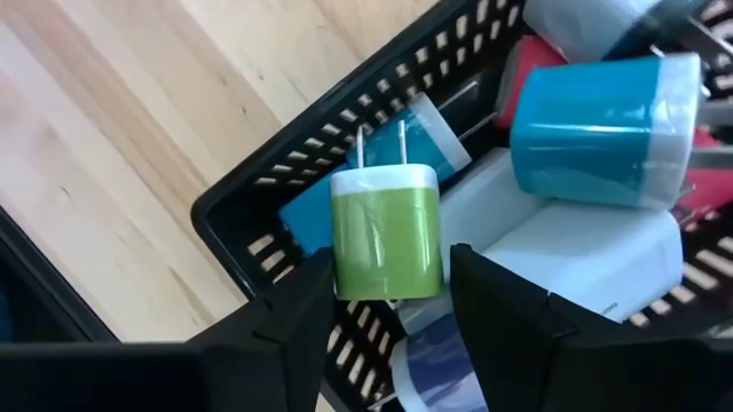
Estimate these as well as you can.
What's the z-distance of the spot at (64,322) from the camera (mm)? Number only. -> 201
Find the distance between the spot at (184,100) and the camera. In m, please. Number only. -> 0.171
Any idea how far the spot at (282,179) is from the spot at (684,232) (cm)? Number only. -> 13.1
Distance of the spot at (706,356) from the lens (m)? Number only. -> 0.035
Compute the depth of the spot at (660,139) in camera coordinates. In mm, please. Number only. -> 82
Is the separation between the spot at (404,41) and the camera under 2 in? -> no
